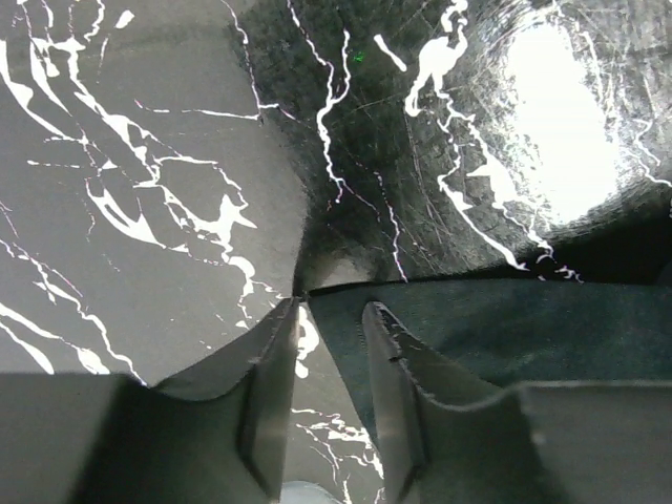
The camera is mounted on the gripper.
Of the spot at pixel [519, 365] and the spot at pixel [541, 188], the more remote from the camera is the spot at pixel [519, 365].
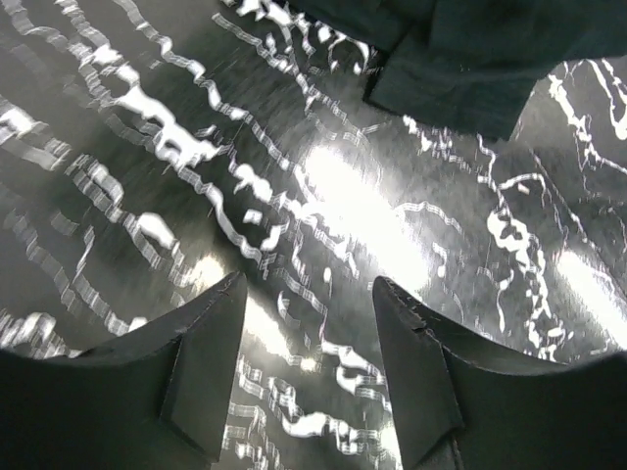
Of the spot at pixel [559, 70] and the spot at pixel [196, 306], the more remote from the camera is the spot at pixel [559, 70].
